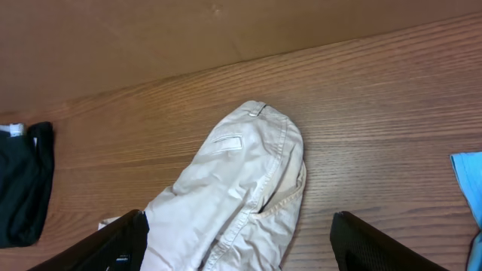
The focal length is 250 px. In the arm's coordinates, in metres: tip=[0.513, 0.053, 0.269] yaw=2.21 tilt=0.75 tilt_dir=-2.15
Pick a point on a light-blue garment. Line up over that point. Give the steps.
Light-blue garment: pixel (465, 161)
Spot straight below the gripper: (296, 208)
Offset right in the image ~ 0.204 m
Offset up in the image ~ 0.058 m
Image right, in the arm's axes = (cos(yaw), sin(yaw)) = (cos(2.21), sin(2.21)) = (-0.597, 0.803)
Image up, in the arm's axes = (-sin(yaw), cos(yaw)) = (-0.803, -0.597)
Move = offset right * image right + offset up * image up = 0.204 * (-0.597, 0.803) + 0.058 * (-0.803, -0.597) = (-0.168, 0.129) m
Goal = tip + move = (0.513, 0.053) + (-0.168, 0.129) = (0.345, 0.182) m
Length of the move = sqrt((-0.168)**2 + 0.129**2) = 0.212 m
Lined up to begin with (within 0.02 m)? 0.212 >= 0.02, so no
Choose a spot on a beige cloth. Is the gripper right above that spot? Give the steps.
Beige cloth: pixel (257, 159)
Spot straight below the gripper: (296, 208)
Offset right in the image ~ -0.043 m
Offset up in the image ~ 0.061 m
Image right, in the arm's axes = (cos(yaw), sin(yaw)) = (cos(2.21), sin(2.21)) = (-0.597, 0.803)
Image up, in the arm's axes = (-sin(yaw), cos(yaw)) = (-0.803, -0.597)
Move = offset right * image right + offset up * image up = -0.043 * (-0.597, 0.803) + 0.061 * (-0.803, -0.597) = (-0.023, -0.071) m
Goal = tip + move = (0.513, 0.053) + (-0.023, -0.071) = (0.490, -0.018) m
Length of the move = sqrt((-0.023)**2 + (-0.071)**2) = 0.075 m
Lined up (within 0.02 m)? 0.075 >= 0.02, so no
